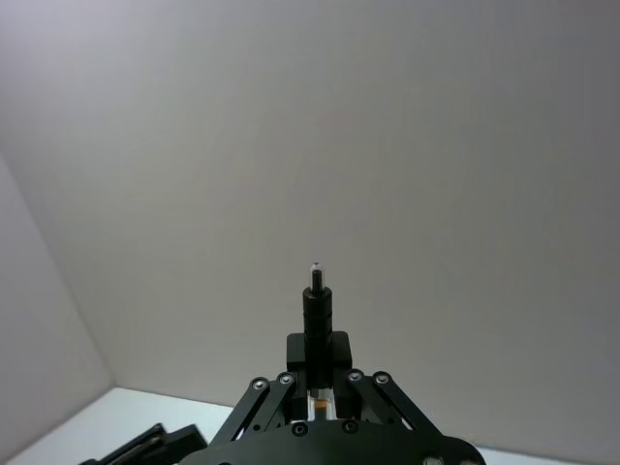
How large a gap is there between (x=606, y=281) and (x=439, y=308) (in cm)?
13.4

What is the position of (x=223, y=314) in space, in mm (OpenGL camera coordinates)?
(-122, -118, -553)

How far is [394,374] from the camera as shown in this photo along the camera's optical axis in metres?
0.426

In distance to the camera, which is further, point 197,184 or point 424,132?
point 197,184

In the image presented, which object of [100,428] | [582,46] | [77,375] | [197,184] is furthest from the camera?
[77,375]

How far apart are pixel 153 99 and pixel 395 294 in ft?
1.209

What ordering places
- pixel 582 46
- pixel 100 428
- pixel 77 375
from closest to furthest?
pixel 582 46
pixel 100 428
pixel 77 375

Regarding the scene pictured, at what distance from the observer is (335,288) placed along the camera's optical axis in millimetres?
428

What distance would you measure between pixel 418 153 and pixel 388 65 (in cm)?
7.7

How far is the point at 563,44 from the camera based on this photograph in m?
0.247

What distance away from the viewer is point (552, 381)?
333 millimetres

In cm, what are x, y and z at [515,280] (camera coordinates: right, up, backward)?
(17.6, -4.0, -31.9)

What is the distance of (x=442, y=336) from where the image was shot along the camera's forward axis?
0.377 metres

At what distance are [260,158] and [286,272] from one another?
0.455 feet

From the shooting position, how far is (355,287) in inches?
16.27

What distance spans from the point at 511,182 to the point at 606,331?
0.139m

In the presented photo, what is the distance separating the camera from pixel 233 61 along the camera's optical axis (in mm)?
389

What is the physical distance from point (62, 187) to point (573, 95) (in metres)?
0.732

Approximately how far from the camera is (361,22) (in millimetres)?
310

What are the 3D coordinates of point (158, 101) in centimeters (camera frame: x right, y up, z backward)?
(-18.2, 16.1, -46.5)

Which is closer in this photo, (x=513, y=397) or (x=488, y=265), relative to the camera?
(x=488, y=265)

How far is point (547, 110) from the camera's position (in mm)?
265
